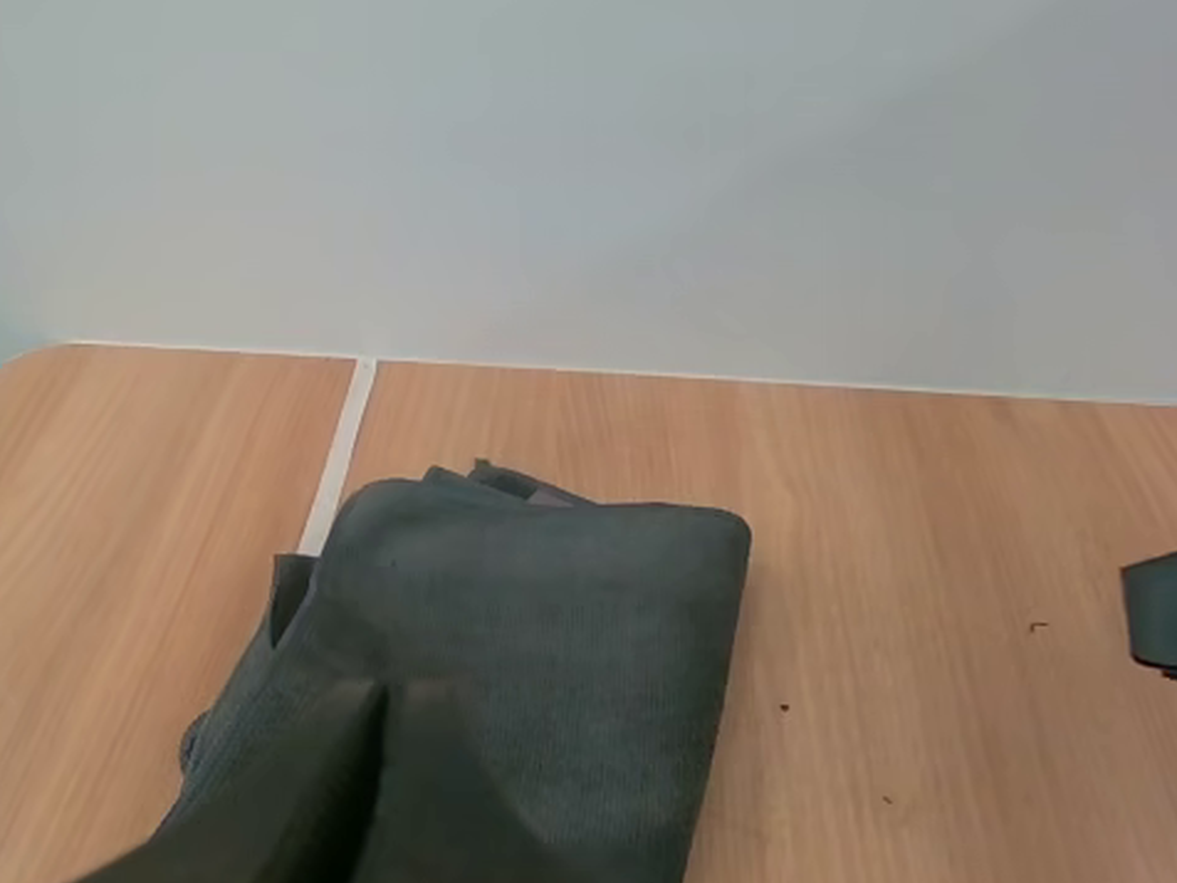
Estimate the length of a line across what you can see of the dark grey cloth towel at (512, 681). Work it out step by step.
True size ~ 17.9 cm
Edge pixels: (259, 628), (717, 724)
Size in the image = sqrt((717 - 259)**2 + (724 - 628)**2) = 468 px
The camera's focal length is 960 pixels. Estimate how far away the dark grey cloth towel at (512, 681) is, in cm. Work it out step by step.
Depth = focal length * true size / size in the image = 960 * 17.9 / 468 = 36.7 cm
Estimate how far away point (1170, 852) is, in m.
0.334
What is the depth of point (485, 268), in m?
0.480
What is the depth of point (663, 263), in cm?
46.5
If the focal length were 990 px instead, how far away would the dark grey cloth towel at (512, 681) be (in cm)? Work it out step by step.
Depth = focal length * true size / size in the image = 990 * 17.9 / 468 = 37.9 cm
